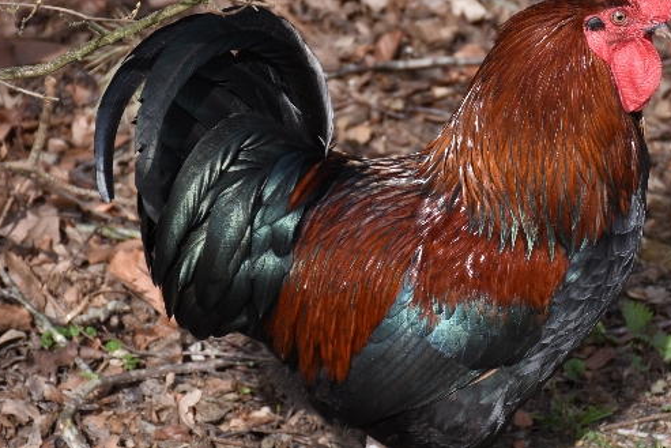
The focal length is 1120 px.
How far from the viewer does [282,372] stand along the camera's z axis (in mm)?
4577

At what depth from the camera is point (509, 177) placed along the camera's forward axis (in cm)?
372

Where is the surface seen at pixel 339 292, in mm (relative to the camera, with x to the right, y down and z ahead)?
(16, 232, 3831)

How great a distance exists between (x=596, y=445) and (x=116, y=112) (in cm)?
236

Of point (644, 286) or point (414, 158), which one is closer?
point (414, 158)

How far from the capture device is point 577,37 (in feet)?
12.0

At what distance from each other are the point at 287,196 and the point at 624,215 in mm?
1183

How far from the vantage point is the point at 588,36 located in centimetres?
365

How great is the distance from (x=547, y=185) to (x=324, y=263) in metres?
0.81

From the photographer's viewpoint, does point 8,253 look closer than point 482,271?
No

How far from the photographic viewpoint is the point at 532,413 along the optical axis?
15.6 ft

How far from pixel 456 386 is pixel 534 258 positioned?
51 centimetres

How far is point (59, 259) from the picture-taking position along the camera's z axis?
208 inches

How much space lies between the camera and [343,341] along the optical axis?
384 cm

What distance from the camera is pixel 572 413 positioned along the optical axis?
4693mm

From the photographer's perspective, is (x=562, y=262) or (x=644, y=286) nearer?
(x=562, y=262)

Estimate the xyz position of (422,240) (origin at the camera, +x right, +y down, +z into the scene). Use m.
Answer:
(0.30, 0.06, 3.79)

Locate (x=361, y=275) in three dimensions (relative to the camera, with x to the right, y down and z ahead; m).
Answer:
(0.09, 0.17, 3.80)

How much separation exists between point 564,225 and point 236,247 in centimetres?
112

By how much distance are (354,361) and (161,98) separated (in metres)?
1.08

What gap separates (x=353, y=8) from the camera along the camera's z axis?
6.53 meters
